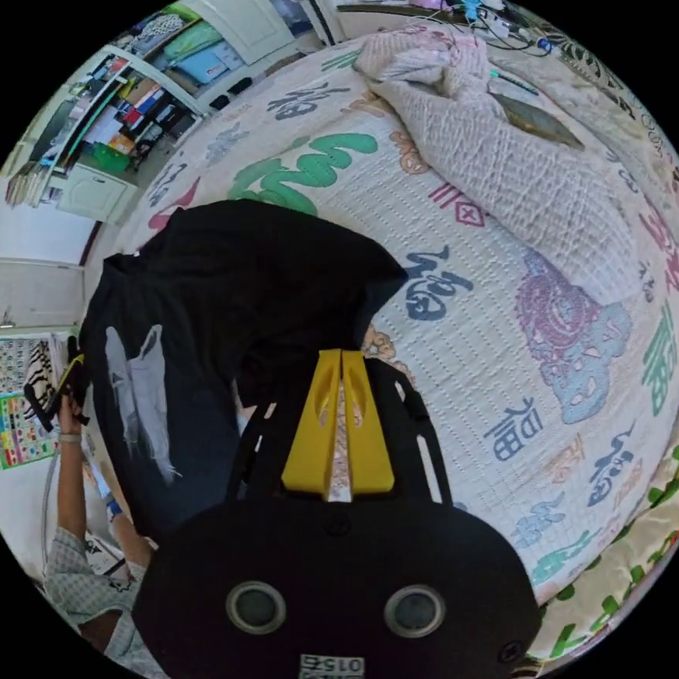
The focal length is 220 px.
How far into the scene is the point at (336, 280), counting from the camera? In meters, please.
0.168
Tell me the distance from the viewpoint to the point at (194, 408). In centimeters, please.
20.5
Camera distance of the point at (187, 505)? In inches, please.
8.5
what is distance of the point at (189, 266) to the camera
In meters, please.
0.203
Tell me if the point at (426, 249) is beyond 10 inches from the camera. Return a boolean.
False
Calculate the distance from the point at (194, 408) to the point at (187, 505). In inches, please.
7.0
